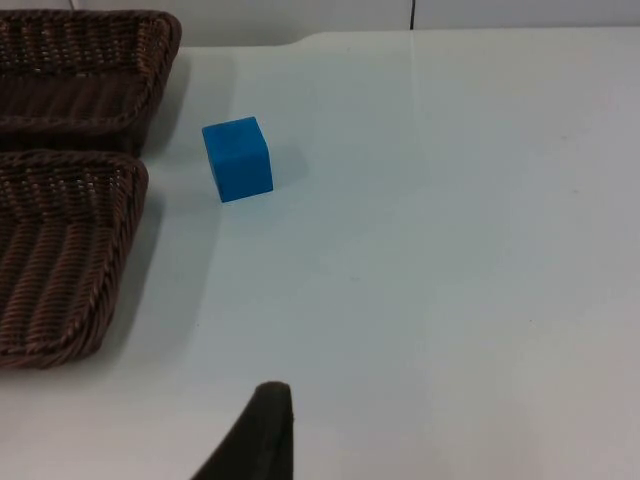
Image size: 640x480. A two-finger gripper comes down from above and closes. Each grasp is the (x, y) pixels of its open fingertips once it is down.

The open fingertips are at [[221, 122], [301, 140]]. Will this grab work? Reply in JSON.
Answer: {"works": false, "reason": "misses"}

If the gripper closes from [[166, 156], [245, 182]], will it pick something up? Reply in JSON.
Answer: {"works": false, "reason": "finger_hits_object"}

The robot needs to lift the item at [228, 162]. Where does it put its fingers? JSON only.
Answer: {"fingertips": [[200, 174], [276, 156]]}

